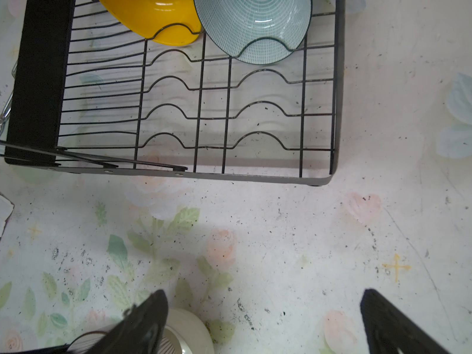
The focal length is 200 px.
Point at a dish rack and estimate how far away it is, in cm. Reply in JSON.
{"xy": [124, 105], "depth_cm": 29.8}
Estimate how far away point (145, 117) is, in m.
0.285
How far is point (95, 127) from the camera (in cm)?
31.0
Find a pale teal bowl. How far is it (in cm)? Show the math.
Position in the image: (257, 30)
Endpoints: (206, 32), (306, 32)
Size in the image = 306 − 206 = 100 px
Actual size ≈ 10.9 cm
Depth = focal length × actual size / size in the image = 200 × 10.9 / 100 = 21.8 cm
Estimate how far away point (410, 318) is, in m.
0.200
